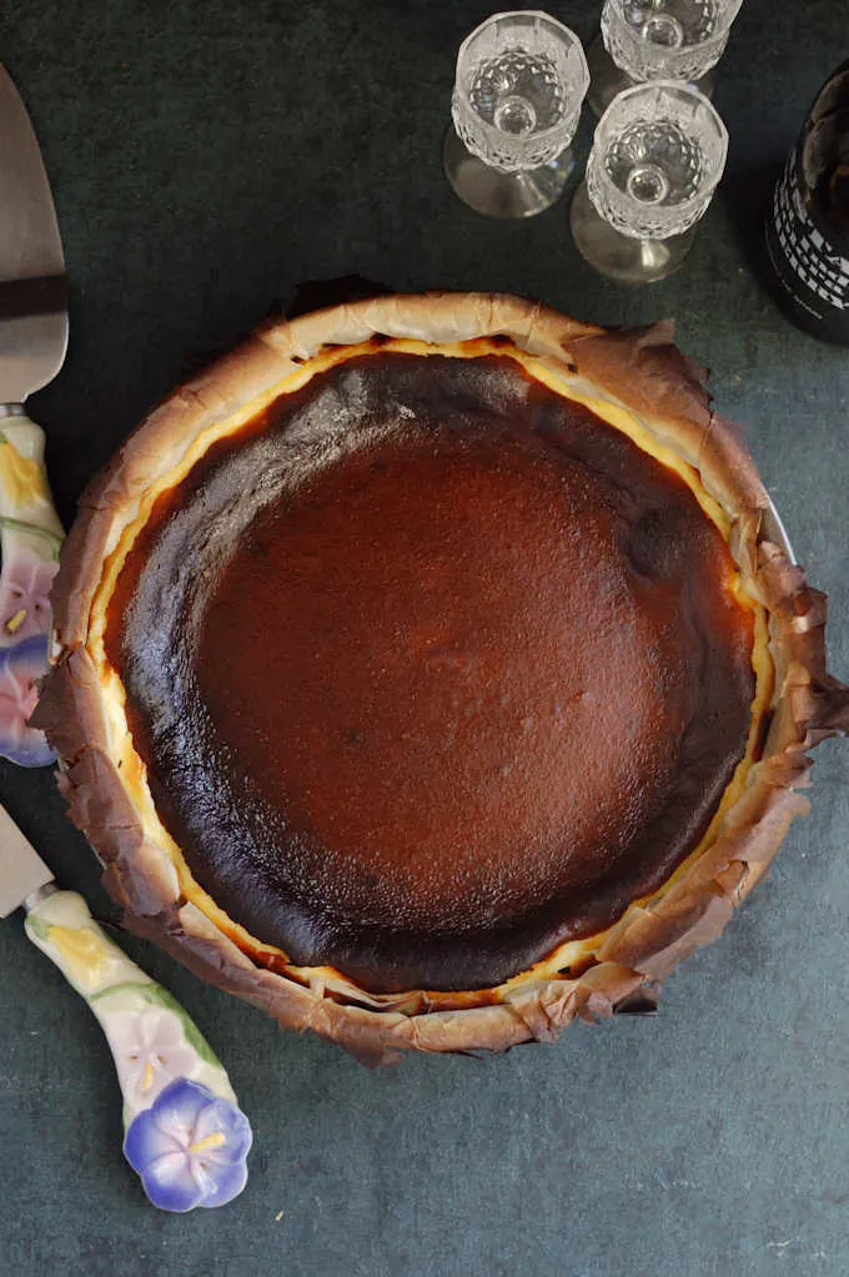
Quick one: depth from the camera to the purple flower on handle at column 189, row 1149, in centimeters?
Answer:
71.9 cm, roughly.
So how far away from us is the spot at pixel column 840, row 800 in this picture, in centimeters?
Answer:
The camera is 73.3 cm from the spot at pixel column 840, row 800.
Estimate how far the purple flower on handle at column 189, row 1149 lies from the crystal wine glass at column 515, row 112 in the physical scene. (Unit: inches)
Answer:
Best guess: 14.9 in.
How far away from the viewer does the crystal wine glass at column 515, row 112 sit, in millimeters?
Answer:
It's 716 mm away.
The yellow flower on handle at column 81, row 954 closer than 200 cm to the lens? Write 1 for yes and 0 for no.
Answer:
1
